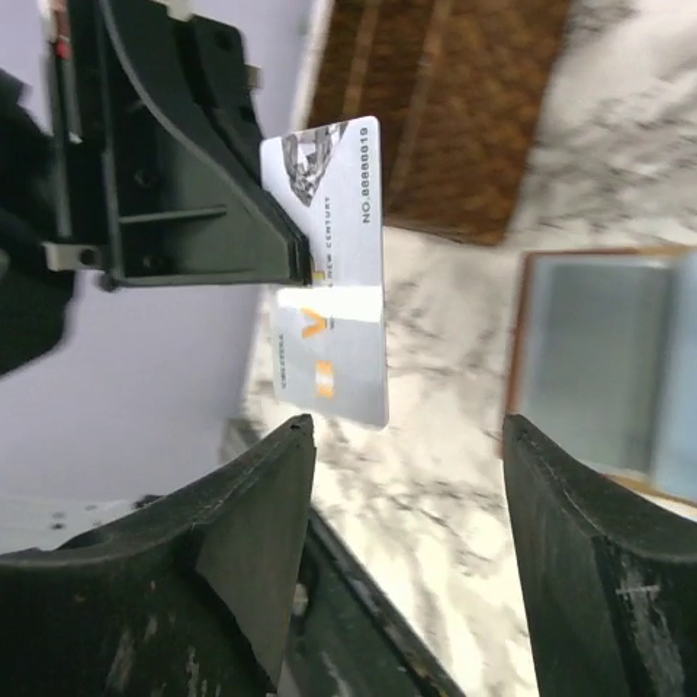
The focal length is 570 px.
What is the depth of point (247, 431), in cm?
74.4
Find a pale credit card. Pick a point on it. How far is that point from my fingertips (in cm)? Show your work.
Where the fingertips would meet: pixel (406, 427), depth ≈ 14.9 cm
Pale credit card: pixel (318, 170), depth ≈ 16.4 cm
Forward = object depth − fingertip depth = 16.4 − 14.9 = 1.5 cm
Right of the fingertips ≈ -2.6 cm
Down from the fingertips ≈ -7.2 cm
Straight-line distance = √(forward² + right² + down²) = √(1.5² + (-2.6)² + (-7.2)²) = 7.8 cm
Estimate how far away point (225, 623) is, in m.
0.084
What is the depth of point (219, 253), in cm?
18.9
